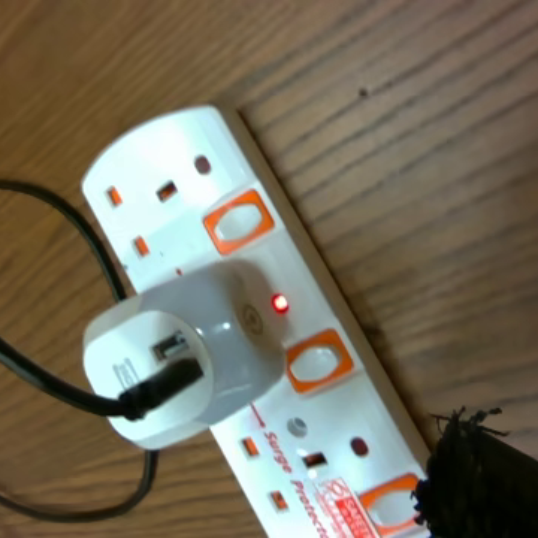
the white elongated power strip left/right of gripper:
Right.
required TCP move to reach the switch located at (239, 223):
1 centimeter to the right, 2 centimeters up, 9 centimeters forward.
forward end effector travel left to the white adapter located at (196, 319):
5 centimeters.
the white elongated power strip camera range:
17 centimeters.
